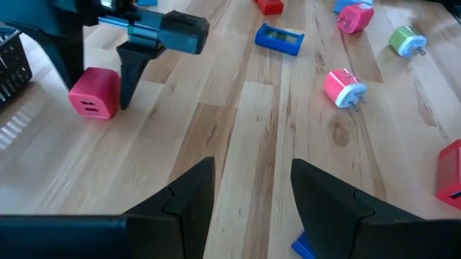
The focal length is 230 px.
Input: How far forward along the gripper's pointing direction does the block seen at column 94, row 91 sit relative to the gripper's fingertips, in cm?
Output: 11.1
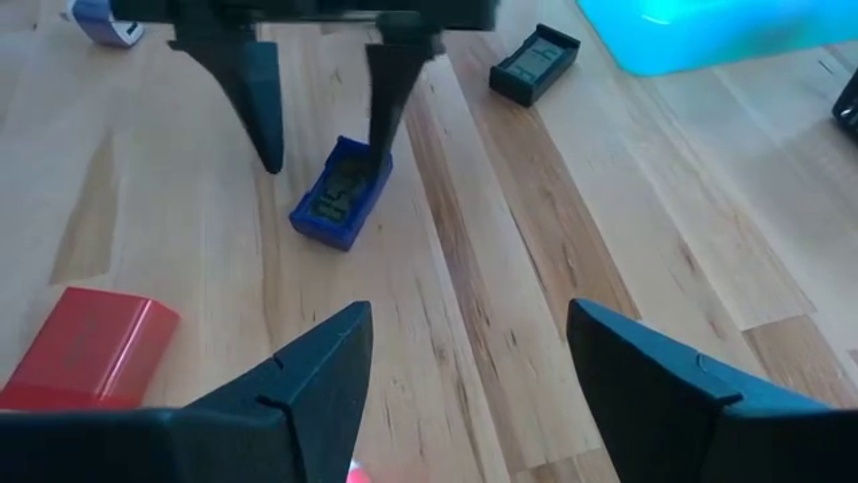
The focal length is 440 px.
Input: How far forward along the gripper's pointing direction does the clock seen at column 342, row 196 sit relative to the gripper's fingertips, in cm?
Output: 14.2
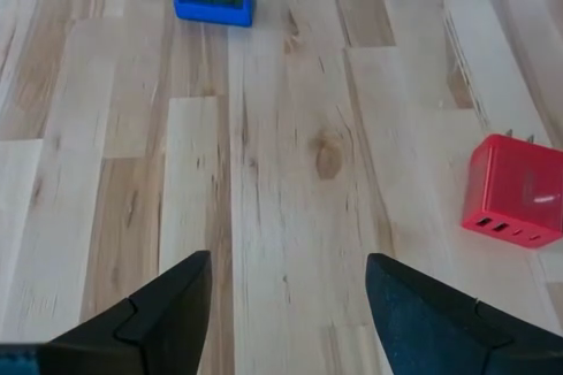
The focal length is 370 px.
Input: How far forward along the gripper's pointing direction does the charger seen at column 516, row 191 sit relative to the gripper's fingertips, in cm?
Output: 10.7
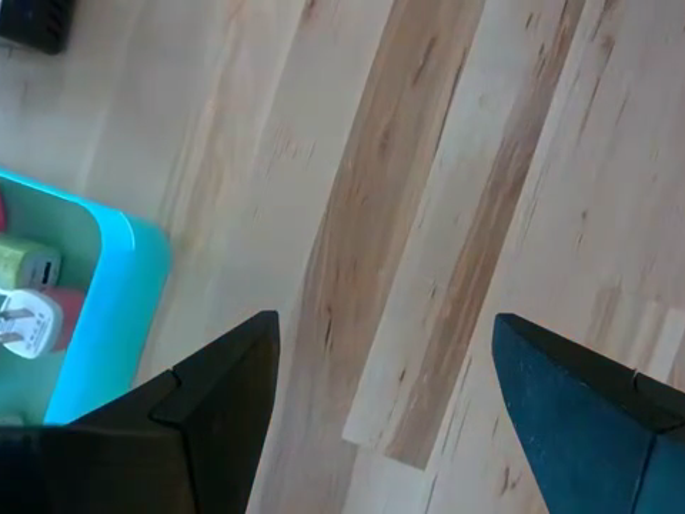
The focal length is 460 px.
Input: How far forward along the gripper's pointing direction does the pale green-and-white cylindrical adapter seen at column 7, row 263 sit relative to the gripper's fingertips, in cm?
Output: 11.9
